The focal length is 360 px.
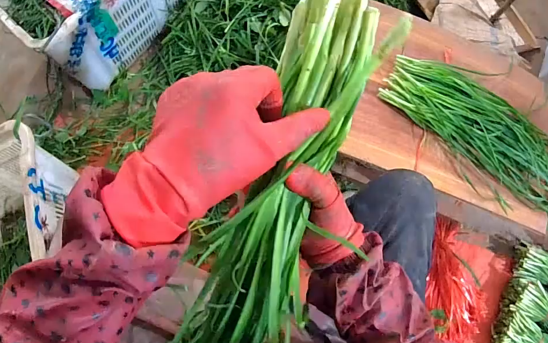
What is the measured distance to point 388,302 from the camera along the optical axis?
1.092 ft

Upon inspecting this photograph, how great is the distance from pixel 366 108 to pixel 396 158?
10.7cm

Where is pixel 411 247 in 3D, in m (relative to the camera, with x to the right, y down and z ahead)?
(0.180, 0.099, 0.435)

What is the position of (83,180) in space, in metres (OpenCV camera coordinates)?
(-0.123, 0.004, 0.206)

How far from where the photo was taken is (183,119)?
0.701 ft

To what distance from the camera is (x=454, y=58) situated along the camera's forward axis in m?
0.687

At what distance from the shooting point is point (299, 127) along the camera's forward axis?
0.243 meters

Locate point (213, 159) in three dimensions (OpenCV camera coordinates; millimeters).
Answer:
(-36, -8, 212)

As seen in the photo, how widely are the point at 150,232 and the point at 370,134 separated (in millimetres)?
511

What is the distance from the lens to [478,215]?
877mm

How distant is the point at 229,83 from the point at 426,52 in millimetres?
634

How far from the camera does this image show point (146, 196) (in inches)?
8.14

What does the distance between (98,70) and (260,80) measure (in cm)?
85.4

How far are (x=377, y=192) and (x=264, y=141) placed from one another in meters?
0.294

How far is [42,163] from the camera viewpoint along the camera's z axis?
2.046 feet

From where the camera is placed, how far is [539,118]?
2.176 ft

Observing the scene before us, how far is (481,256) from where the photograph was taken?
0.857 metres

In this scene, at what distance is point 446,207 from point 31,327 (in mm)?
948
